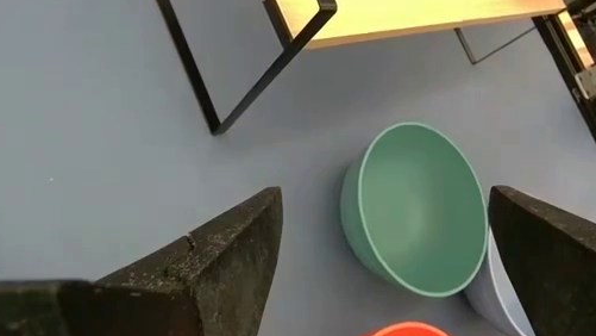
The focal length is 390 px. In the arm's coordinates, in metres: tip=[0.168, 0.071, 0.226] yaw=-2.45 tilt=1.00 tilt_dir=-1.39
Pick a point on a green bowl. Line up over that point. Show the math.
Green bowl: pixel (418, 209)
Where the gripper would land: (175, 283)
Error right in the image: about 0.217 m
Error up in the image: about 0.084 m
Image right, in the arm's axes = (cos(yaw), sin(yaw)) = (cos(-2.45), sin(-2.45)) = (-0.770, -0.638)
Image up, in the arm's axes = (-sin(yaw), cos(yaw)) = (0.638, -0.770)
Move = error right * image right + error up * image up = 0.217 * (-0.770, -0.638) + 0.084 * (0.638, -0.770) = (-0.113, -0.203) m
Goal = tip + move = (0.168, 0.071) + (-0.113, -0.203) = (0.055, -0.132) m
Distance to move = sqrt((-0.113)^2 + (-0.203)^2) = 0.232 m
Already lined up (within 0.02 m)? 0.232 >= 0.02, so no
